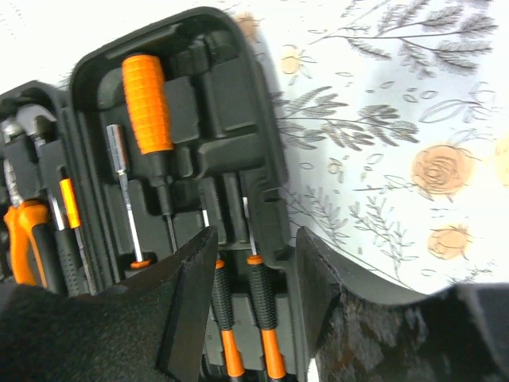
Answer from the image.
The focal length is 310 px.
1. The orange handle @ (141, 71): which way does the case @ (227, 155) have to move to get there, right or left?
left
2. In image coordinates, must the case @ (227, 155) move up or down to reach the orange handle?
up
